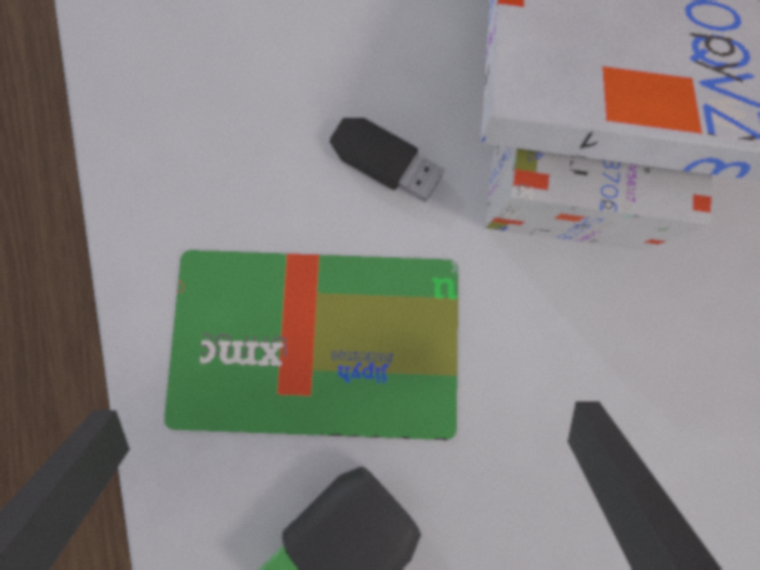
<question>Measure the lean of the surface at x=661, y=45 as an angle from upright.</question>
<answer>75 deg.</answer>
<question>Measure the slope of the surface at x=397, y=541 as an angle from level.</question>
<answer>12 deg.</answer>
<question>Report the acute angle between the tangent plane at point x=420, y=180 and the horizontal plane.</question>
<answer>0 deg.</answer>
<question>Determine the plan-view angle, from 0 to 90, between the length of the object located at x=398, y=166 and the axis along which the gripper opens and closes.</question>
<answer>32 deg.</answer>
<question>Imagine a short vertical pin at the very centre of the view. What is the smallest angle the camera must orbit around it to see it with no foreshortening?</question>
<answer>82 deg.</answer>
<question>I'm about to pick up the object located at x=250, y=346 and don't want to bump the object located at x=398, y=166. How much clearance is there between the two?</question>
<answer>17 mm.</answer>
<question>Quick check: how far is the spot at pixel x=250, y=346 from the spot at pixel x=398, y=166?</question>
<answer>70 mm.</answer>
